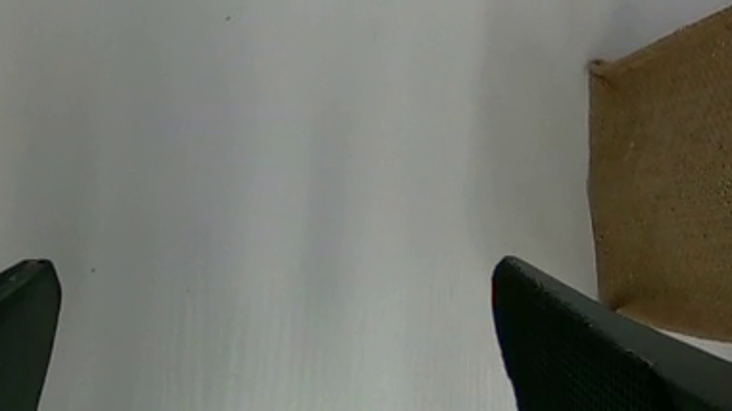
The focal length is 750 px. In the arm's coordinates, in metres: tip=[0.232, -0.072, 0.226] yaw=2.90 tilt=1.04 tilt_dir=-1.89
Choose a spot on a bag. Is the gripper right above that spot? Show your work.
Bag: at (729, 131)
Going straight down, the gripper lands at: (216, 292)
Error right in the image: about 0.193 m
Error up in the image: about 0.060 m
Image right, in the arm's axes = (cos(yaw), sin(yaw)) = (cos(2.90), sin(2.90)) = (-0.971, 0.239)
Image up, in the arm's axes = (-sin(yaw), cos(yaw)) = (-0.239, -0.971)
Move = error right * image right + error up * image up = 0.193 * (-0.971, 0.239) + 0.060 * (-0.239, -0.971) = (-0.202, -0.012) m
New position = tip + move = (0.232, -0.072) + (-0.202, -0.012) = (0.030, -0.084) m
Length of the move = sqrt((-0.202)^2 + (-0.012)^2) = 0.202 m
Lined up (within 0.02 m)? 0.202 >= 0.02, so no
